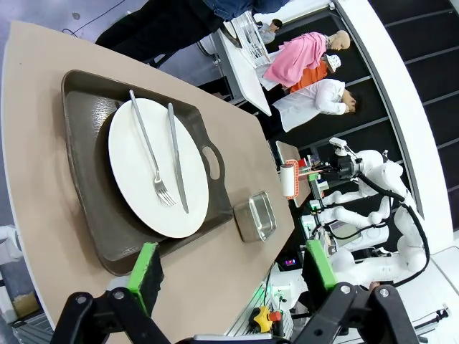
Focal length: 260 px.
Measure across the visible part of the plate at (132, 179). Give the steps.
True size ~ 25.2 cm
Opposite edges: (125, 103), (191, 235)
Size in pixels = sqrt((191 - 125)**2 + (235 - 103)**2) = 148 px
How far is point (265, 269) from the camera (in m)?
0.756
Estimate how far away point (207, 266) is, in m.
0.498
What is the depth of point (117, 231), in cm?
33.2
